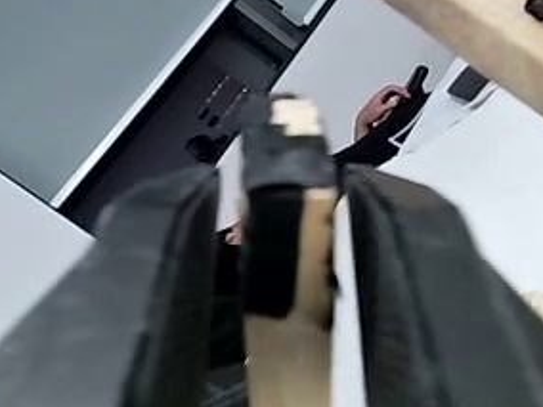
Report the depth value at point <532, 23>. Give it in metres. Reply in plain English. Point <532, 23> has a depth from the camera of 0.163 m.
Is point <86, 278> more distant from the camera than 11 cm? No
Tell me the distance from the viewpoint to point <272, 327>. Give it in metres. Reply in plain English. In camera coordinates, point <272, 327> has a depth of 0.093 m.
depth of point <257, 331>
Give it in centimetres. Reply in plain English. Seen from the camera, point <257, 331> lies at a depth of 9.4 cm.
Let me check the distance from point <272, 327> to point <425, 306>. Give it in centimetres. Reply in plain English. The distance of point <272, 327> from point <425, 306> is about 3.4 cm.
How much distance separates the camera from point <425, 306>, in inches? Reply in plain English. Point <425, 306> sits 2.6 in from the camera.
